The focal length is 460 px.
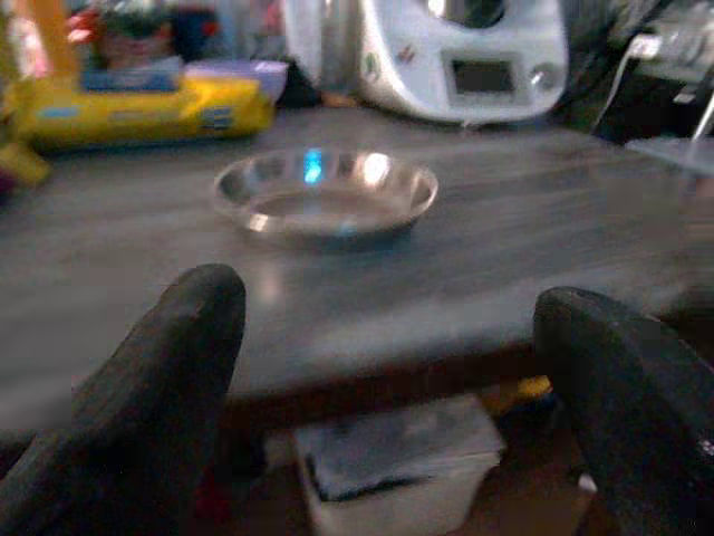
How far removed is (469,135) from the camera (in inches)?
21.21

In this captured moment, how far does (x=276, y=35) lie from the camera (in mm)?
703

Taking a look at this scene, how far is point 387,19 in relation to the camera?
0.576 metres

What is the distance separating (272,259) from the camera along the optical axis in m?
0.272

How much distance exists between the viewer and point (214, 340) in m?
0.082

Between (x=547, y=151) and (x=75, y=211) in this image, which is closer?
(x=75, y=211)

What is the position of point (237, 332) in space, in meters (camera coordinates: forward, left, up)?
(0.097, 0.027, -0.014)

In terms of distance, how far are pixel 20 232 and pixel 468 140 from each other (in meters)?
0.436

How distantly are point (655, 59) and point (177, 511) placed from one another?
0.905 m

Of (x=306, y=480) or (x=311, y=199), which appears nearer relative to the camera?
(x=311, y=199)

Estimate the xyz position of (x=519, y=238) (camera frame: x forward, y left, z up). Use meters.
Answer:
(0.306, -0.107, 0.020)

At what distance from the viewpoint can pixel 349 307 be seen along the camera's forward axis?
0.235 m

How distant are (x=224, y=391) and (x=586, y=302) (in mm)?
73

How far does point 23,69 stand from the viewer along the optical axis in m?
0.583

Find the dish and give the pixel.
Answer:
(324,195)

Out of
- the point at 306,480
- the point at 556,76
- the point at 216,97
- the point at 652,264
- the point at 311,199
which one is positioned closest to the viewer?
the point at 652,264

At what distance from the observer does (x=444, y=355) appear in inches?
8.85

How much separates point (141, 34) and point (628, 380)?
680mm
